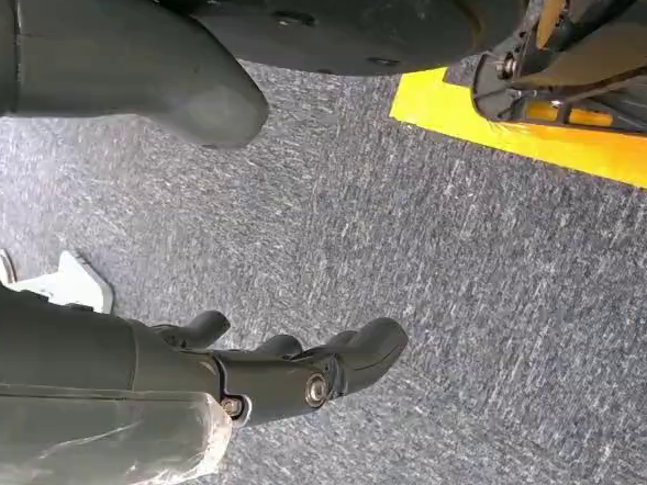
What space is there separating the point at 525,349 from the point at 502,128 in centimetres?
21.3

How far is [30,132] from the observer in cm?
115.6

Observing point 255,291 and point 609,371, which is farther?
point 255,291

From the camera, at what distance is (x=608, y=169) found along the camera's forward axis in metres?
0.427

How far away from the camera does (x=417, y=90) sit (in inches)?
20.65

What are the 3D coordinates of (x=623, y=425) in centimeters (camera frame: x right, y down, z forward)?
(25.6, 15.8, 43.0)

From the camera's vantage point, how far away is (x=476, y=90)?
475mm

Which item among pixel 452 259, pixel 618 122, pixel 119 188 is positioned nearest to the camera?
pixel 618 122

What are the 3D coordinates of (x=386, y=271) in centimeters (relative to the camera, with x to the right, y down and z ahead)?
(7.0, 3.4, 55.8)

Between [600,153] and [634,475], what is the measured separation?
27.8 cm

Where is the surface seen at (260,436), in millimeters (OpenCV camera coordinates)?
(-93, 284, 684)

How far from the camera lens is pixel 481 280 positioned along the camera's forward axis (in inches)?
19.44

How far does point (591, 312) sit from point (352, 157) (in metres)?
0.295

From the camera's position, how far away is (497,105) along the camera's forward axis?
1.522 ft

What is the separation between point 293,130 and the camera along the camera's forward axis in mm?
632

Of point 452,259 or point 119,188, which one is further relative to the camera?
point 119,188

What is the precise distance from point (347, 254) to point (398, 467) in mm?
257

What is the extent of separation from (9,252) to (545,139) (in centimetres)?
137.9

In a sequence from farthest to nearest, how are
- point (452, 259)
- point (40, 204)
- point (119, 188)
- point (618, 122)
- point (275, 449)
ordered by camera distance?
point (40, 204)
point (119, 188)
point (275, 449)
point (452, 259)
point (618, 122)

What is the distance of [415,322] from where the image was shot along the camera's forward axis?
0.538m

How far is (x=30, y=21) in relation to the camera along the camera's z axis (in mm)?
63

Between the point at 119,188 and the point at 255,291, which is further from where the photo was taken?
the point at 119,188

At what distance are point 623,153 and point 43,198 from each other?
1180mm
